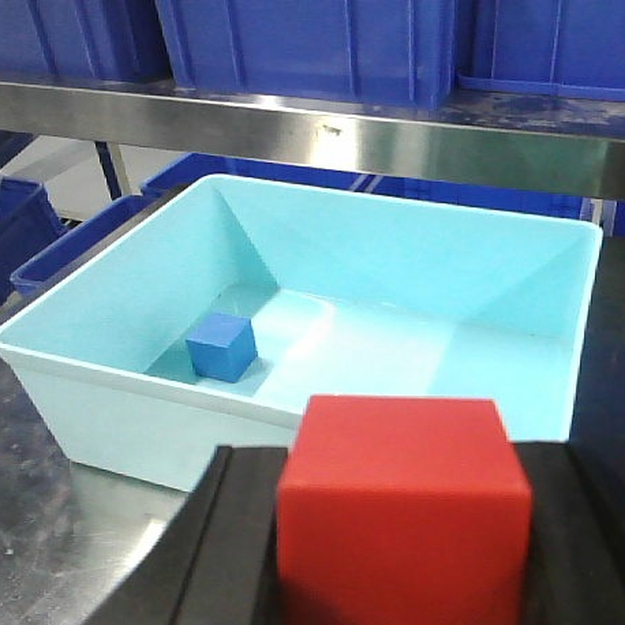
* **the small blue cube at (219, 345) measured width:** 5.5cm.
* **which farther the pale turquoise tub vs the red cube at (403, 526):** The pale turquoise tub.
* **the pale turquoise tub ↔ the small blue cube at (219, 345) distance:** 10.5cm.
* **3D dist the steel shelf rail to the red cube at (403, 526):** 61.3cm.
